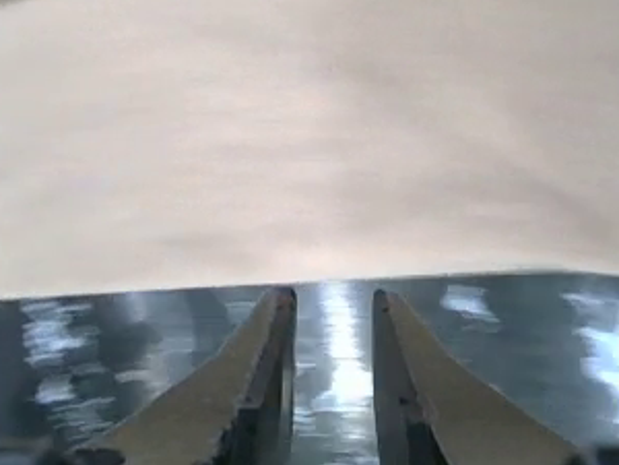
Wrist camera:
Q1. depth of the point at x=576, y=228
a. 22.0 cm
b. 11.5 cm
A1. a.

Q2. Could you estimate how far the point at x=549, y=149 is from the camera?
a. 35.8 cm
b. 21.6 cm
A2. b.

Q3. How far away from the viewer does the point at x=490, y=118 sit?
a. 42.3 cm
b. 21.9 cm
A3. b.

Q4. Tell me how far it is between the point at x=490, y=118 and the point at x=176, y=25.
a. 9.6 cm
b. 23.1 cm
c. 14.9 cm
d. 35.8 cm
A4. a.

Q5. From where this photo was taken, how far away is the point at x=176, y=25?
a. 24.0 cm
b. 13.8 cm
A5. a.

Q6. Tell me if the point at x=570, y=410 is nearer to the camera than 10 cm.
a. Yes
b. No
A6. b.

